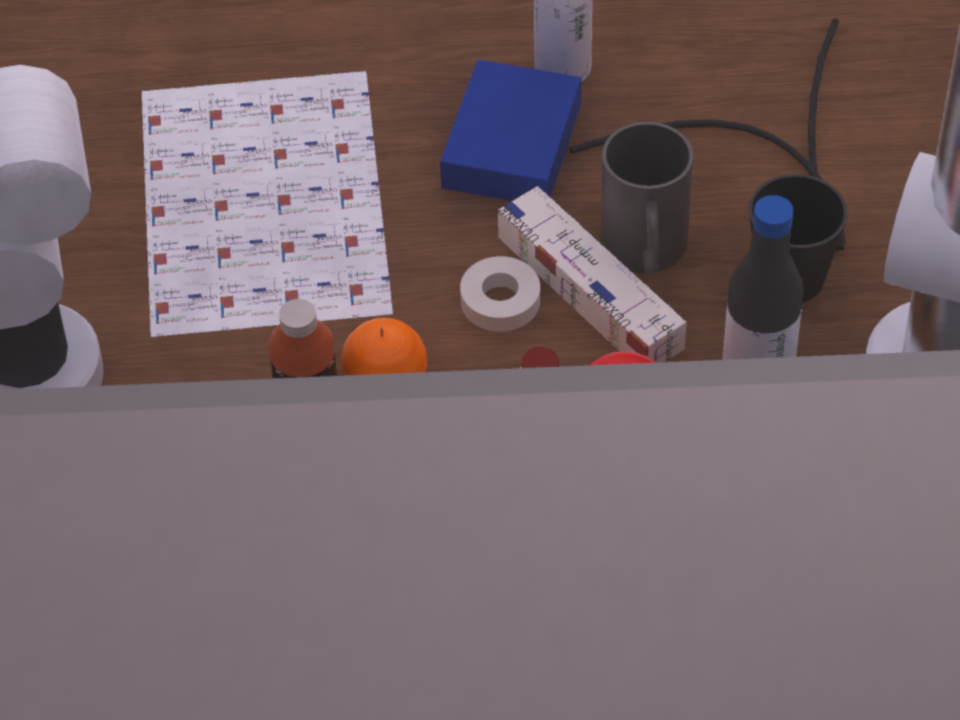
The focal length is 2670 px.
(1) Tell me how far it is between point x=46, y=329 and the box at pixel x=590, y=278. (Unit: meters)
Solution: The straight-line distance between point x=46, y=329 and the box at pixel x=590, y=278 is 0.46 meters.
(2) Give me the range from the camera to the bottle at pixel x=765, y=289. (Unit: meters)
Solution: Seen from the camera, the bottle at pixel x=765, y=289 lies at a depth of 2.12 meters.
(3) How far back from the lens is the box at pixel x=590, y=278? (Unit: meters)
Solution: From the viewpoint of this photo, the box at pixel x=590, y=278 is 2.29 meters away.
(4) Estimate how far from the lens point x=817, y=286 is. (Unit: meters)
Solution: The distance from the camera to point x=817, y=286 is 2.31 meters.
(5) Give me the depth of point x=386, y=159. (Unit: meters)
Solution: The camera is separated from point x=386, y=159 by 2.43 meters.
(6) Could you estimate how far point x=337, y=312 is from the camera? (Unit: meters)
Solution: The depth of point x=337, y=312 is 2.32 meters.
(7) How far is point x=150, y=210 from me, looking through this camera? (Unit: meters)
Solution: The camera is separated from point x=150, y=210 by 2.40 meters.
